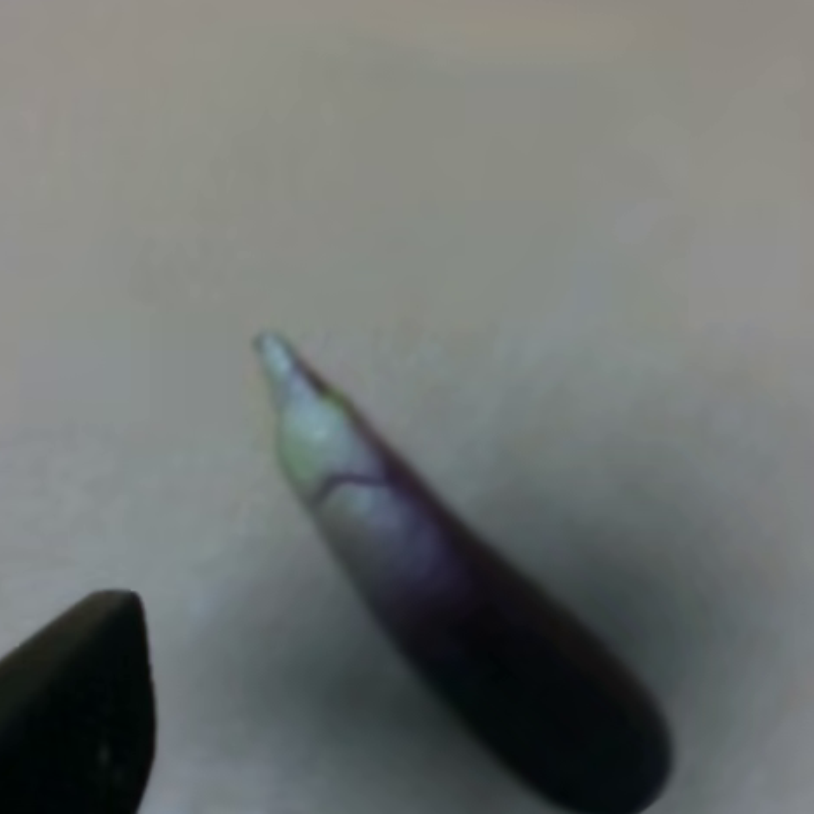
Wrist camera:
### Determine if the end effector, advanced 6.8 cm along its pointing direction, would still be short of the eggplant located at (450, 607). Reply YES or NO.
YES

